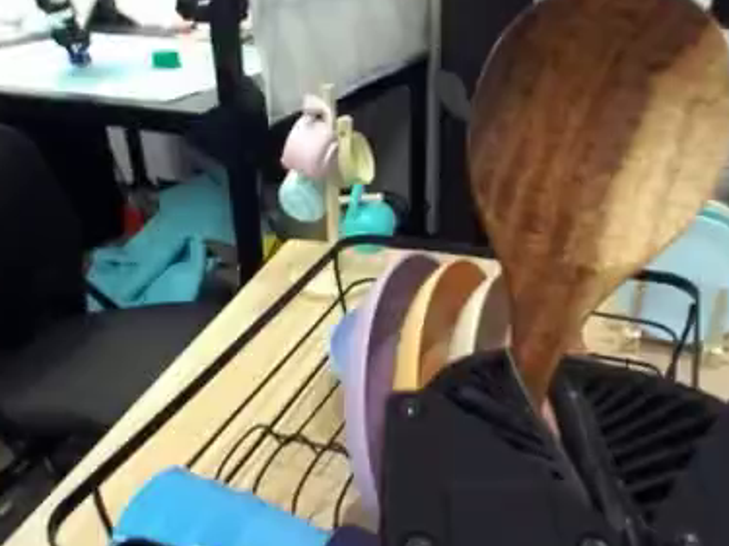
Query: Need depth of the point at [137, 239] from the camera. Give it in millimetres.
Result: 2105 mm.
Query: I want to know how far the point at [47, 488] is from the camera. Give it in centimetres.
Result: 171.4 cm.
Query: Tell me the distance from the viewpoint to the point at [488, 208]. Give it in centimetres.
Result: 18.8 cm.
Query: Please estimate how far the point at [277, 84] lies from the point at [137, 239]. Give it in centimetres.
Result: 79.1 cm.
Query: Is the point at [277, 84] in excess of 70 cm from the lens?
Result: Yes.
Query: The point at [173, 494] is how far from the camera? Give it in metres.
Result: 0.354 m.
